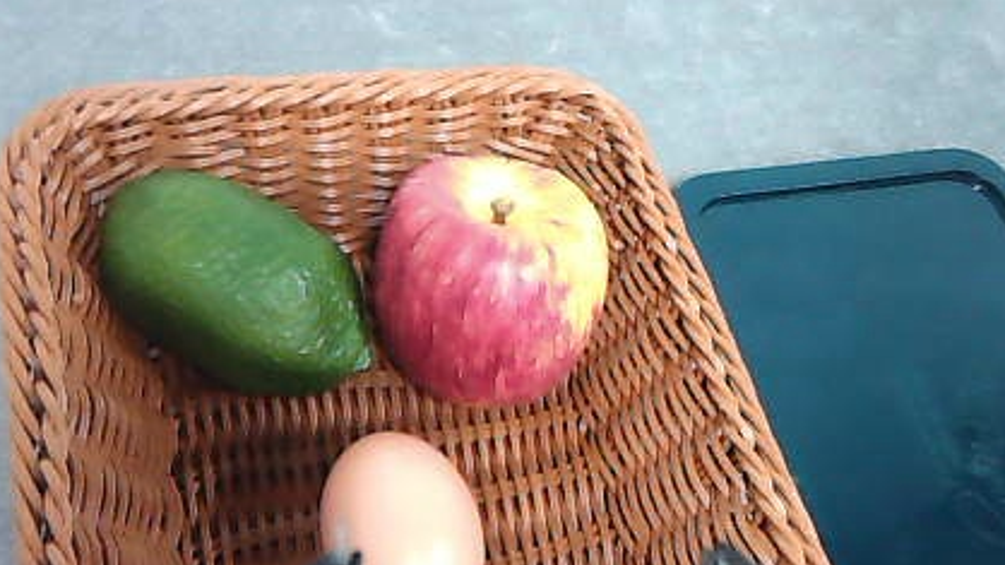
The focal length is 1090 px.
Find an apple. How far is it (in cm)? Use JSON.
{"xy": [494, 275], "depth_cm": 30.1}
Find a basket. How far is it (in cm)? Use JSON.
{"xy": [66, 465], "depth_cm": 26.5}
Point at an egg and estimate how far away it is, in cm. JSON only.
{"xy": [405, 534], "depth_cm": 28.7}
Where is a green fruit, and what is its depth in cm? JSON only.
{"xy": [234, 284], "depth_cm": 30.3}
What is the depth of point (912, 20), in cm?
53.2
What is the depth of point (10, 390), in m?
0.271
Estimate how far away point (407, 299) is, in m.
0.312
